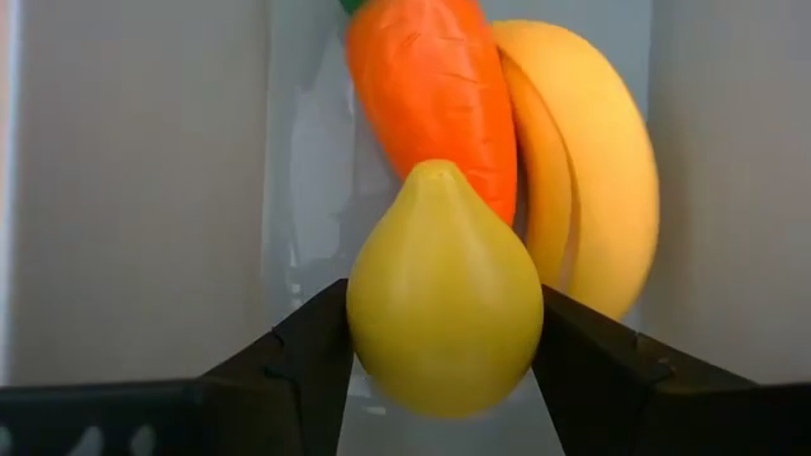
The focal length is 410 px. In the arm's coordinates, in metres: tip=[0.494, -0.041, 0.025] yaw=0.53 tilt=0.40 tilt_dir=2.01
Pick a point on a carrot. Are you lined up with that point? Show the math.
Carrot: pixel (421, 44)
Spot straight below the gripper: (446, 303)
Gap right in the image ≈ -0.007 m
Gap up in the image ≈ 0.061 m
Image right, in the arm's axes = (cos(yaw), sin(yaw)) = (cos(0.53), sin(0.53)) = (0.863, 0.506)
Image up, in the arm's axes = (-sin(yaw), cos(yaw)) = (-0.506, 0.863)
Move = gap right × image right + gap up × image up = -0.007 × (0.863, 0.506) + 0.061 × (-0.506, 0.863) = (-0.037, 0.049) m
Goal = tip + move = (0.494, -0.041) + (-0.037, 0.049) = (0.457, 0.008) m
Length of the move = √((-0.037)² + 0.049²) = 0.061 m
Lined up (within 0.02 m)? 0.061 ≥ 0.02, so no
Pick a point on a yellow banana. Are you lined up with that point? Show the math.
Yellow banana: pixel (587, 151)
Spot straight below the gripper: (446, 303)
Gap right in the image ≈ 0.032 m
Gap up in the image ≈ 0.037 m
Image right, in the arm's axes = (cos(yaw), sin(yaw)) = (cos(0.53), sin(0.53)) = (0.863, 0.506)
Image up, in the arm's axes = (-sin(yaw), cos(yaw)) = (-0.506, 0.863)
Move = gap right × image right + gap up × image up = 0.032 × (0.863, 0.506) + 0.037 × (-0.506, 0.863) = (0.009, 0.048) m
Goal = tip + move = (0.494, -0.041) + (0.009, 0.048) = (0.503, 0.007) m
Length of the move = √(0.009² + 0.048²) = 0.049 m
Lined up (within 0.02 m)? 0.049 ≥ 0.02, so no
